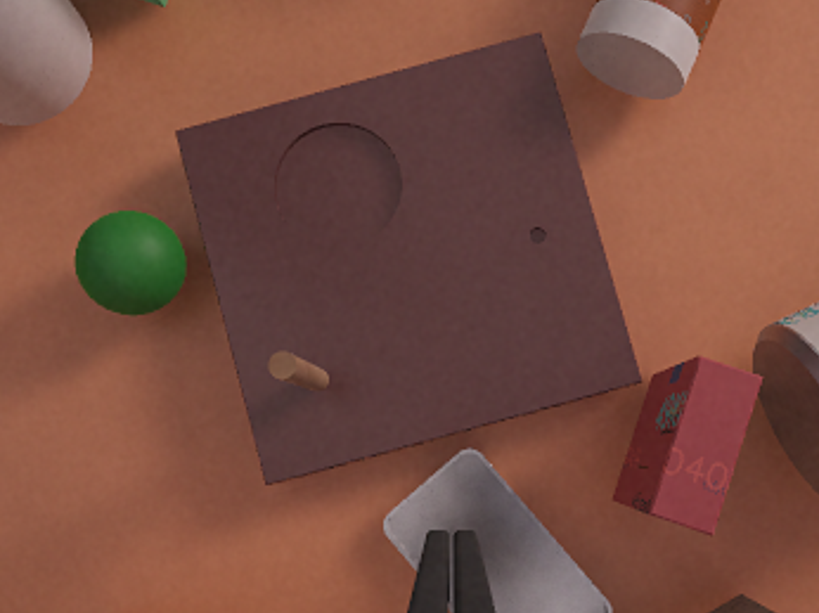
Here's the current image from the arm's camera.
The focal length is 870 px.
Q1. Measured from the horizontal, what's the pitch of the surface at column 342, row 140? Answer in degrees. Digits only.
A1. 0

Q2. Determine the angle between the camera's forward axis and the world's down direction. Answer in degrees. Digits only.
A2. 10

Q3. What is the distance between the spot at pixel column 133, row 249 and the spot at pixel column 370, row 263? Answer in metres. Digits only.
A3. 0.09

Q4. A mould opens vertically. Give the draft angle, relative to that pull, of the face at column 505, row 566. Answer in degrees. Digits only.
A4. 90

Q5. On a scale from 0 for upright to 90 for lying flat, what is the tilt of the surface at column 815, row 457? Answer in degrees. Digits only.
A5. 0

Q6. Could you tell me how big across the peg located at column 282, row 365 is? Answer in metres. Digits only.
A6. 0.01

